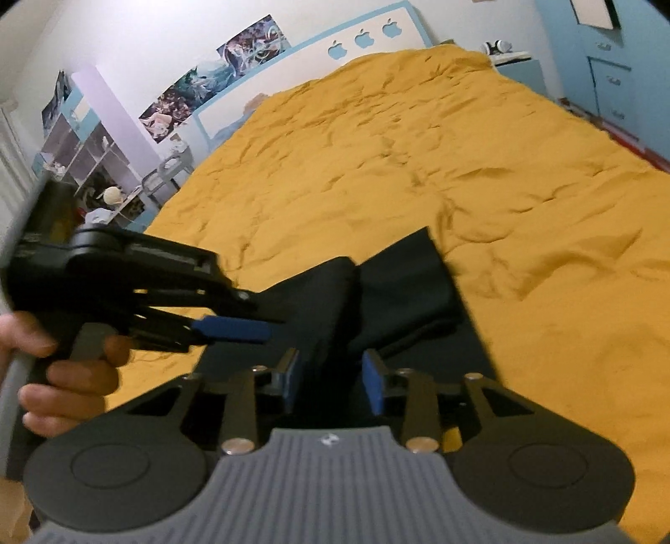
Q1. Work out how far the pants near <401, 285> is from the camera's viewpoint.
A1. Its depth is about 22.9 centimetres.

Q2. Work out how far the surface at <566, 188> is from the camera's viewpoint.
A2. Its depth is about 25.8 centimetres.

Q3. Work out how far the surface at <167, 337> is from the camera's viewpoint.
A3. Its depth is about 18.4 centimetres.

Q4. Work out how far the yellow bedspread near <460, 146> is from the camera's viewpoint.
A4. Its depth is about 46.5 centimetres.

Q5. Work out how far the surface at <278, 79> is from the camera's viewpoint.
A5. Its depth is about 158.8 centimetres.

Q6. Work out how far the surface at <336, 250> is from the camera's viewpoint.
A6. Its depth is about 39.9 centimetres.

